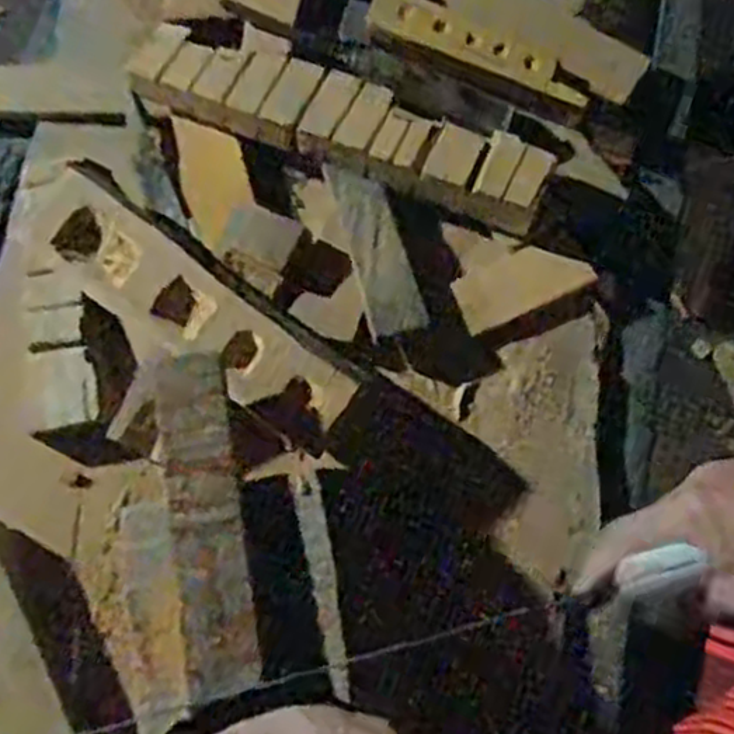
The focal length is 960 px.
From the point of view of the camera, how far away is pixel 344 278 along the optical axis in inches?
25.07

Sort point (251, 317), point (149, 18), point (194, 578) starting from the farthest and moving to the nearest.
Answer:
point (149, 18)
point (251, 317)
point (194, 578)

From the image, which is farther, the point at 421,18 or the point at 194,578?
the point at 421,18

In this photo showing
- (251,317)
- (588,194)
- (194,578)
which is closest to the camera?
(194,578)

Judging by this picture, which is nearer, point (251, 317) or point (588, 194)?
point (251, 317)

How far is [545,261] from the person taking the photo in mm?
643

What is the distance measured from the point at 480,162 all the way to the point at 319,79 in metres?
0.124

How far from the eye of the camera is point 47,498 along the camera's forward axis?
2.056ft

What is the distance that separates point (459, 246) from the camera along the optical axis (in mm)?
644

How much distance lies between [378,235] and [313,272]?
0.050m

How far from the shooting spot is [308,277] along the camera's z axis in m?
0.636

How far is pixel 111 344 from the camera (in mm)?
633

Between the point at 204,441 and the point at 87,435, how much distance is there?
13.5 centimetres

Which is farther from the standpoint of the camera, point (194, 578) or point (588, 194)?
point (588, 194)

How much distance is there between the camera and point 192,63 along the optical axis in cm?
67.4

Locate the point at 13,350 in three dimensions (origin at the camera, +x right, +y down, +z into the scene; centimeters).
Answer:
(-22.8, -1.3, 63.8)

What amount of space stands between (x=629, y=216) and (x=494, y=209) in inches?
3.95

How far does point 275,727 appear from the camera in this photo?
438 millimetres

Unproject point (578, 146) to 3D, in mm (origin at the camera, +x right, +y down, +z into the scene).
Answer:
(150, -157, 664)

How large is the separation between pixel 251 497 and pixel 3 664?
19.4 cm

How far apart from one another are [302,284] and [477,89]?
0.603 ft

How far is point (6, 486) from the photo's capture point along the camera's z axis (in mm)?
623

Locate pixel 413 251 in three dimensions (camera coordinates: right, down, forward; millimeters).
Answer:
(32, -79, 641)
